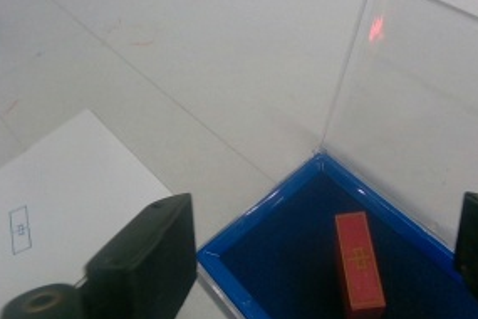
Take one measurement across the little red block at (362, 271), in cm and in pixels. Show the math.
Physical span ≈ 1.1 cm
Opposite edges: (341, 274), (377, 269)
Apparent span = √((377 - 341)² + (274 - 269)²) = 36 px
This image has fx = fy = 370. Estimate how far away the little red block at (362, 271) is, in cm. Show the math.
Depth = focal length × physical span / apparent span = 370 × 1.1 / 36 = 11.3 cm
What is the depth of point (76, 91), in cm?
25.9
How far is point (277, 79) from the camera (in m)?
0.24
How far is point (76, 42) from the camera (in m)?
0.29
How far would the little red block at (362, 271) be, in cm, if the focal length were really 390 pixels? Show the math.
Depth = focal length × physical span / apparent span = 390 × 1.1 / 36 = 11.9 cm
